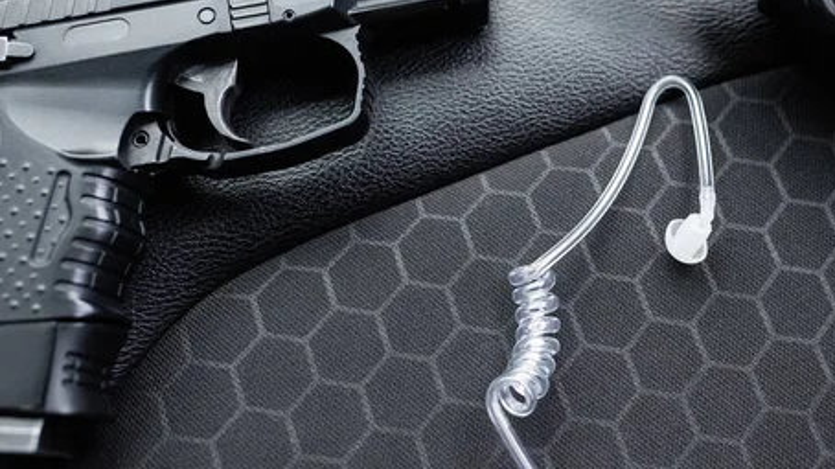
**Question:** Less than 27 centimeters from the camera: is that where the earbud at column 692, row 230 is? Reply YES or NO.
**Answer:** NO

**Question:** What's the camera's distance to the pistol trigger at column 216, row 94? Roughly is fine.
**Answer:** Approximately 43 centimeters.

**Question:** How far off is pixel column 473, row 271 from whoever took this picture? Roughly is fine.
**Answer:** 44 centimeters.

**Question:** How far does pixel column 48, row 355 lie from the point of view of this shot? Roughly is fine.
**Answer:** Around 39 centimeters.

